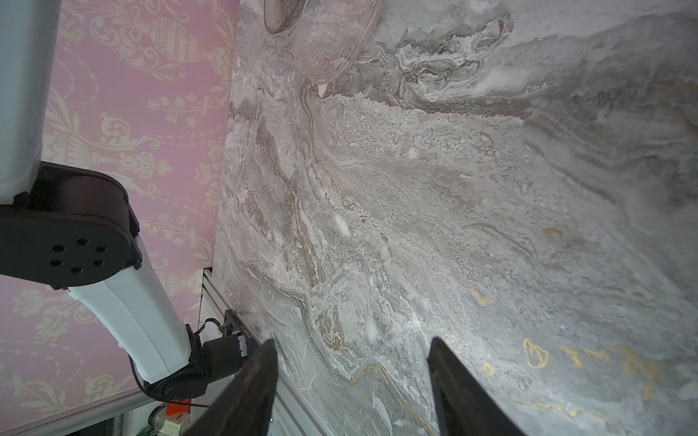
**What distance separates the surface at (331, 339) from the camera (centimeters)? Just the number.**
30

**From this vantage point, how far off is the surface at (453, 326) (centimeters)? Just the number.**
20

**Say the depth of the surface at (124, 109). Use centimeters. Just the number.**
53

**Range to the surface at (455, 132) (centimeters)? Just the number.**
20

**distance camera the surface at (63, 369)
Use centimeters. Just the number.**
53

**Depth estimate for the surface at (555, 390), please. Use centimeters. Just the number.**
15

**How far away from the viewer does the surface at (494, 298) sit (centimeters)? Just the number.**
18

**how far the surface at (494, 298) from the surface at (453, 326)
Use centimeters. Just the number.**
4

